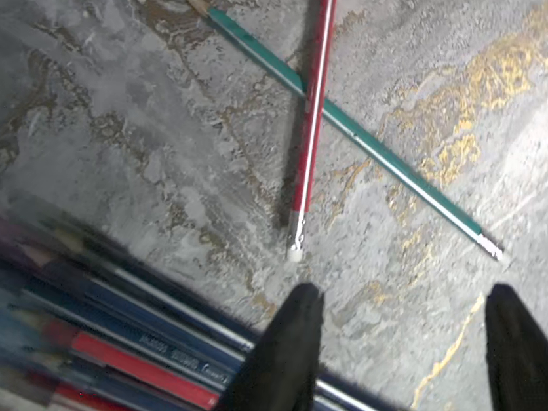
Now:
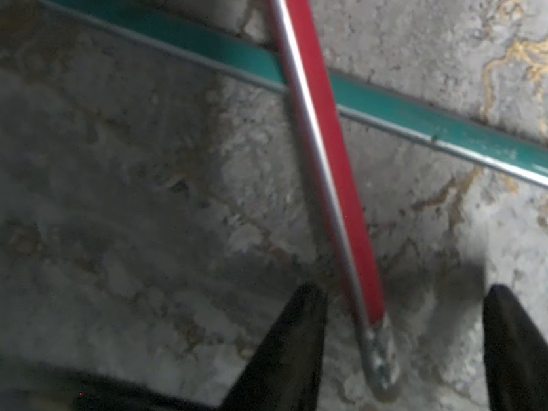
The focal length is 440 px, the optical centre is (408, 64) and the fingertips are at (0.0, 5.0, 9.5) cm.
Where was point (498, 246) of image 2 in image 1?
[364, 207]
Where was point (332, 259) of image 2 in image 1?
[281, 188]
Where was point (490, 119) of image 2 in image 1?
[379, 139]
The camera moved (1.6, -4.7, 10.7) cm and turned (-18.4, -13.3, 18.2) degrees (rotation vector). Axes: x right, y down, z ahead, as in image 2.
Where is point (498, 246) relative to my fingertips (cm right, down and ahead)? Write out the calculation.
Same point in image 1: (364, 207)
Lens distortion: small
Corrected for the turn = (364, 207) rotated by (18.4, 13.3, -18.2) degrees = (489, 54)
Shift in y = 54 - 246 = -192 px
Pixels from centre = 54 - 64 = -10 px
Depth = (focal length * move down - pixels from centre * move ahead) / shift = (440 * (-4.7) - (-10) * 10.7) / (-192) = (-2068 - (-107)) / (-192) = -1961 / (-192) = 10.2 cm
Right of the camera ~ 2.1 cm
Down from the camera ~ 3.9 cm
Offset = (right, down, depth) - fingertips = (2.1, 3.9, 10.2) - (0.0, 5.0, 9.5) = (2.1, -1.1, 0.7) cm
If I closed now, would that point be between the fingertips? maybe
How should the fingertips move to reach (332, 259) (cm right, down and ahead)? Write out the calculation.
Same point in image 1: (281, 188)
Lens distortion: small
Corrected for the turn = (281, 188) rotated by (18.4, 13.3, -18.2) degrees = (409, 59)
Shift in y = 59 - 259 = -200 px
Pixels from centre = 59 - 64 = -5 px
Depth = (focal length * move down - pixels from centre * move ahead) / shift = (440 * (-4.7) - (-5) * 10.7) / (-200) = (-2068 - (-53.5)) / (-200) = -2014.5 / (-200) = 10.1 cm
Right of the camera ~ -1.8 cm
Down from the camera ~ 4.2 cm
Offset = (right, down, depth) - fingertips = (-1.8, 4.2, 10.1) - (0.0, 5.0, 9.5) = (-1.8, -0.8, 0.6) cm
If I closed now, would that point be between the fingertips? maybe
